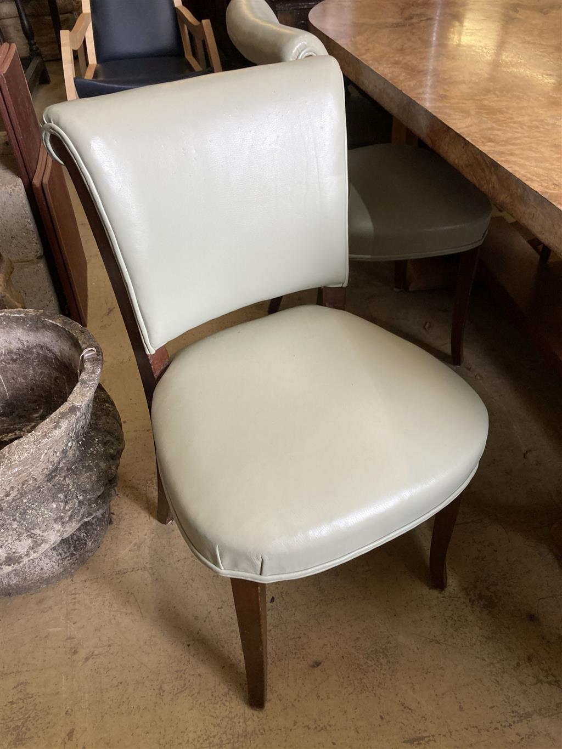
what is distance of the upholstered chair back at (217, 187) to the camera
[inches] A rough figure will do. 48 in
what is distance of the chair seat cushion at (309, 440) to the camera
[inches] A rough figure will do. 48 in
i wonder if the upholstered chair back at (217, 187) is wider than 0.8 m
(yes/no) no
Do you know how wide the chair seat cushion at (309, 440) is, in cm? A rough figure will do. 50 cm
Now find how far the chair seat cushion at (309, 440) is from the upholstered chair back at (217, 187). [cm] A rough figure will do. 42 cm
